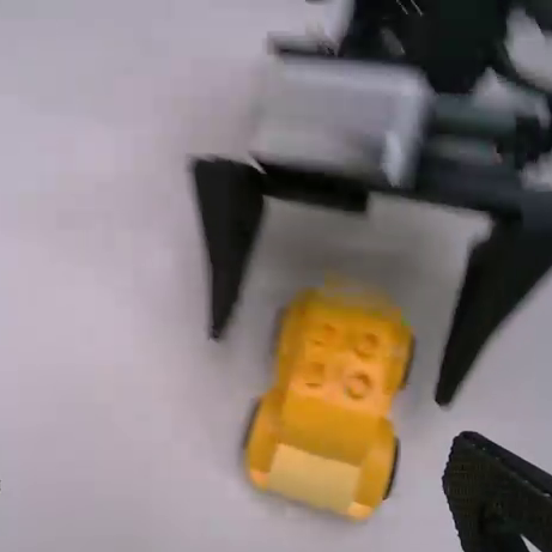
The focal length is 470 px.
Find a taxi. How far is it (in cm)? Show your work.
Pixel: (329, 408)
Opposite edges: (306, 503), (364, 296)
Span in pixels = sqrt((364 - 306)^2 + (503 - 296)^2) = 215 px
True span: about 8.3 cm
Distance = focal length * true span / span in pixels = 470 * 8.3 / 215 = 18.1 cm
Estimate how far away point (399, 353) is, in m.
0.18
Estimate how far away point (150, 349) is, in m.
0.23
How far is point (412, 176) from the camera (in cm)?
15.0
